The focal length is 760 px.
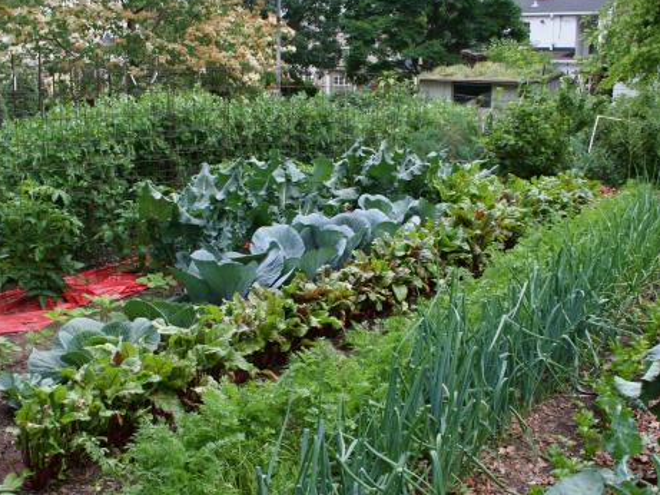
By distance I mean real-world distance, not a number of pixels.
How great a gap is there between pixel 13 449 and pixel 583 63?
1971 cm

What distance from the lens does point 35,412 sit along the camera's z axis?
289 centimetres

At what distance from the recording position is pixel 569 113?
1177 cm

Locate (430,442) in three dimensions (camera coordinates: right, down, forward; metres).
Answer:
(0.32, 0.63, 2.46)

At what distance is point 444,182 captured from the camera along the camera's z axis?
24.9ft

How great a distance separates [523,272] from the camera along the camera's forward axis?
381 centimetres

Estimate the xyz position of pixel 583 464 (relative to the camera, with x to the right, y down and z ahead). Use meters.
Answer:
(0.97, 0.83, 2.90)

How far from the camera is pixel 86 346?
3476 millimetres

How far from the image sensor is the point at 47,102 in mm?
8349

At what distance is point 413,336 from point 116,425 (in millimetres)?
1302

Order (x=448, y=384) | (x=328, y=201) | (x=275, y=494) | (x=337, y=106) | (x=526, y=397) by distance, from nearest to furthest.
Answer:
(x=275, y=494), (x=448, y=384), (x=526, y=397), (x=328, y=201), (x=337, y=106)

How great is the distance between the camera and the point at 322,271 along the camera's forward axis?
4745 mm

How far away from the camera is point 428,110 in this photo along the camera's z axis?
12194mm

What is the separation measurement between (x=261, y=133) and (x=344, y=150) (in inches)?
60.9

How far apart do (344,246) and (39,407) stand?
8.36ft

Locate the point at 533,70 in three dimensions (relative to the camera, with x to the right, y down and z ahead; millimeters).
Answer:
(3372, -2931, 12657)

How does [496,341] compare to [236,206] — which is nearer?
[496,341]

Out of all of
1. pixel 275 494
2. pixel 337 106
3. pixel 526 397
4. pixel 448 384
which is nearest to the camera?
pixel 275 494

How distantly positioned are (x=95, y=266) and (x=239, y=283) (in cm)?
252

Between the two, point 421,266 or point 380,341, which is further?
point 421,266

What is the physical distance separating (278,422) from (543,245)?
2.62 meters

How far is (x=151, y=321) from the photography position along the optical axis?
3.89 metres

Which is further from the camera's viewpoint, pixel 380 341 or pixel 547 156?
pixel 547 156
